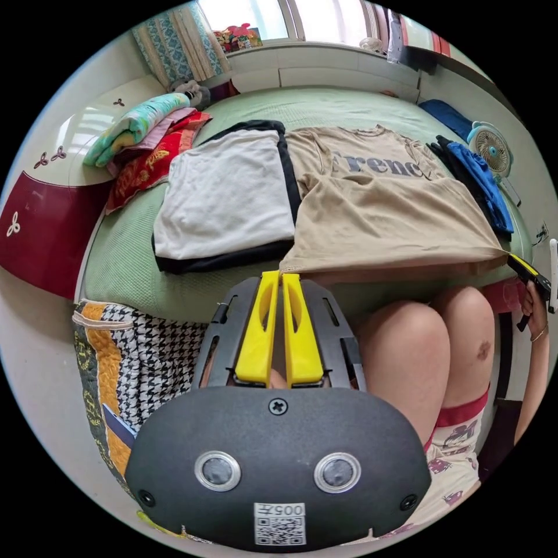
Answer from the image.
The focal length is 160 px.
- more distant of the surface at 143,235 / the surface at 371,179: the surface at 143,235
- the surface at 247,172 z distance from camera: 30.9cm
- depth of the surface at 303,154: 35.7cm
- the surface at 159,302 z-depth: 33.5cm
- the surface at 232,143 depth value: 32.9cm
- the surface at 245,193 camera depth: 30.3cm
